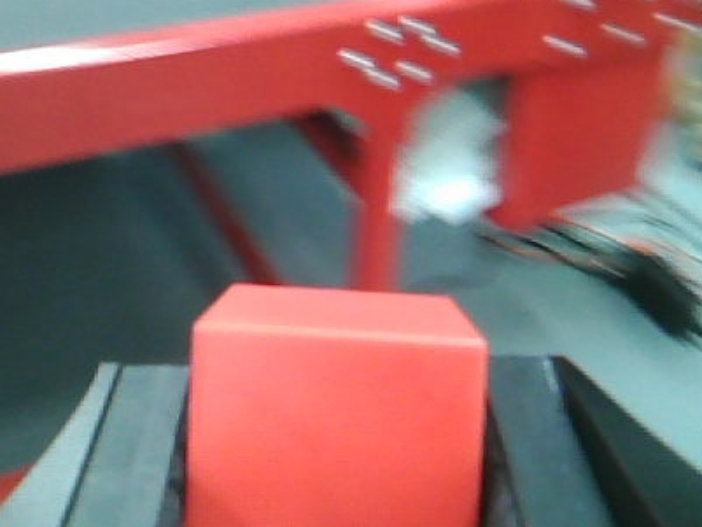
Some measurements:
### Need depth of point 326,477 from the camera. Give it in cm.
10.4

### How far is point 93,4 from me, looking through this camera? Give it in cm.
83.7

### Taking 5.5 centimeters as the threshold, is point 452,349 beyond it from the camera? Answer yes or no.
yes

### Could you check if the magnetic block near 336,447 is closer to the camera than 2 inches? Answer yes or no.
no

